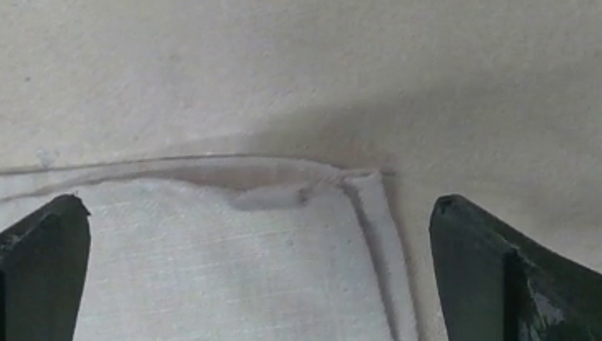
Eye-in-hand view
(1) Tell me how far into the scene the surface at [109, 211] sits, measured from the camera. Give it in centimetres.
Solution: Around 20.9 centimetres.
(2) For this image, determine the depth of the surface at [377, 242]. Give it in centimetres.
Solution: Around 19.0 centimetres.
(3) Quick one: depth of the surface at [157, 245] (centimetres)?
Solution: Around 20.7 centimetres.
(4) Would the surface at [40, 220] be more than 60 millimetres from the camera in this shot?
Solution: Yes.
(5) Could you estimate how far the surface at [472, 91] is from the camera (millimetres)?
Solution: Around 178 millimetres.
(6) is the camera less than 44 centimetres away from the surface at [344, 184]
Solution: Yes.
